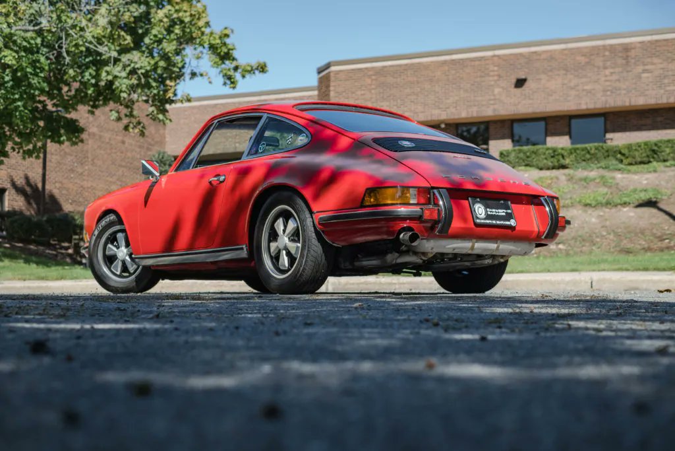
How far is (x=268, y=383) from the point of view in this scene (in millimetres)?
2004

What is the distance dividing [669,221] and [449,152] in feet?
44.7

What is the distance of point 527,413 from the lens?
5.53ft

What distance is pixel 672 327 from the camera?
11.7 ft

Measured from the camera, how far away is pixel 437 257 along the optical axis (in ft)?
19.3

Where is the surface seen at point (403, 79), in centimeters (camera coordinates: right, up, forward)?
(246, 540, 2827)

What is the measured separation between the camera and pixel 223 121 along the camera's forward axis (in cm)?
715

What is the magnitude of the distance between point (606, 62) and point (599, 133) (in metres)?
2.52

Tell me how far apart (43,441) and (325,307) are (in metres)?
3.21

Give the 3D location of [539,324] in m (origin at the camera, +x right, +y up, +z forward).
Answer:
(0.95, -0.46, 3.57)

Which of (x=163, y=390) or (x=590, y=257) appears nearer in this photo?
(x=163, y=390)

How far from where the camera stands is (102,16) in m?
15.6

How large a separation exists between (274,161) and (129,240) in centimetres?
227

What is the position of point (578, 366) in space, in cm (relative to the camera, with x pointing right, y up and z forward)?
(73, -43, 230)

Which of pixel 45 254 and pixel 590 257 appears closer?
pixel 590 257

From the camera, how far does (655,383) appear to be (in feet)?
6.56

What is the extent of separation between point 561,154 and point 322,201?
2014 centimetres

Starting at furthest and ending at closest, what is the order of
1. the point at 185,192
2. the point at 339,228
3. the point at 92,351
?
the point at 185,192
the point at 339,228
the point at 92,351

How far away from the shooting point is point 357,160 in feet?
18.1

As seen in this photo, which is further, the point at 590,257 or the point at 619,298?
the point at 590,257

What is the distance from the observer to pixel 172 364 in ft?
7.66

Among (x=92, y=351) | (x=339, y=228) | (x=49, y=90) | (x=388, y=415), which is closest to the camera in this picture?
(x=388, y=415)

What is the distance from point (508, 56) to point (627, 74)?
4110 millimetres
